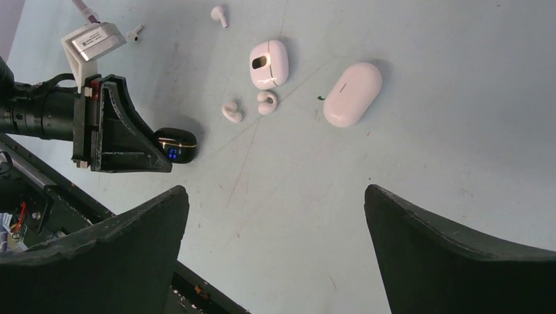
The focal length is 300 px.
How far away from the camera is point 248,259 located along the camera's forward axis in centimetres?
34.1

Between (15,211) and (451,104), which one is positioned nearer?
(451,104)

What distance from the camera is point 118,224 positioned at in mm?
95

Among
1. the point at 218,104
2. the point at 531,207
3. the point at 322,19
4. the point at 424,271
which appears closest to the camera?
the point at 424,271

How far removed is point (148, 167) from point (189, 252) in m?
0.120

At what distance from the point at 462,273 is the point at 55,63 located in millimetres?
715

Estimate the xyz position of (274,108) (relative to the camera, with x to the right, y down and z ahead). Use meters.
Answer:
(-0.004, -0.055, 0.339)

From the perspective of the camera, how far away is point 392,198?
11.7 cm

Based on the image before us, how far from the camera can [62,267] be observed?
0.063 meters

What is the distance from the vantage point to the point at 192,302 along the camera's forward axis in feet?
1.209

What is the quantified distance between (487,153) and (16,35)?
892mm

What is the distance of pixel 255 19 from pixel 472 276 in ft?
1.203

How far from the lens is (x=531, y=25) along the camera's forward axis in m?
0.244

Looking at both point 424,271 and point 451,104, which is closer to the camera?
point 424,271

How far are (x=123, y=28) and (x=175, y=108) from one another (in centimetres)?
19.3

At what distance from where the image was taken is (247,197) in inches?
13.74

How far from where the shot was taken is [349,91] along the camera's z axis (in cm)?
28.3

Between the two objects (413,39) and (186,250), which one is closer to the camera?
(413,39)

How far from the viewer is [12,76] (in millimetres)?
285

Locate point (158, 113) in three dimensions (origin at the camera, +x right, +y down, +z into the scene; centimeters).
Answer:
(-17.2, -6.3, 42.6)

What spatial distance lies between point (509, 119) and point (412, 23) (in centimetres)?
12.3

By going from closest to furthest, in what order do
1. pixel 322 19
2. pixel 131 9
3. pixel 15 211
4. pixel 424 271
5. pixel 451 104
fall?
pixel 424 271 < pixel 451 104 < pixel 322 19 < pixel 131 9 < pixel 15 211

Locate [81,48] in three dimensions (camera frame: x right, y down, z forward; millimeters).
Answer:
(-193, -107, 289)
